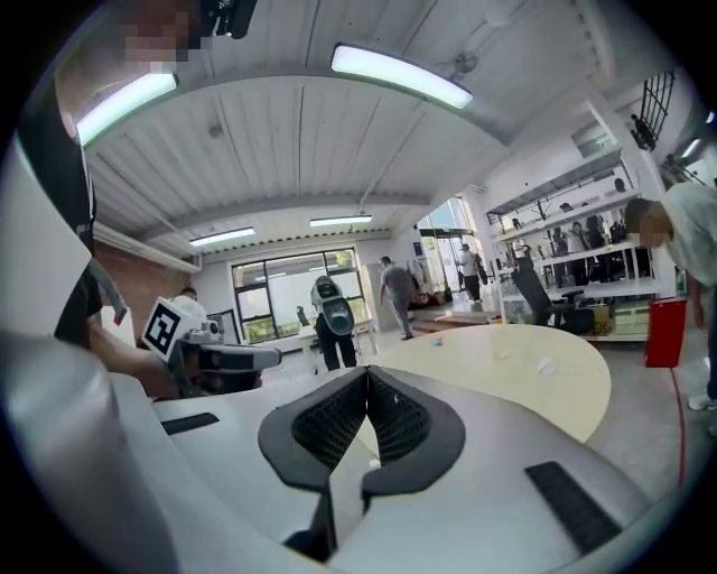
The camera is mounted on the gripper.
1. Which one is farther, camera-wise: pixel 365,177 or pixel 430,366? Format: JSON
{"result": "pixel 365,177"}
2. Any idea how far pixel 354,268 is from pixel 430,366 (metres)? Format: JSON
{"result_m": 4.36}
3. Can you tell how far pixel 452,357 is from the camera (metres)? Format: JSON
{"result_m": 0.69}
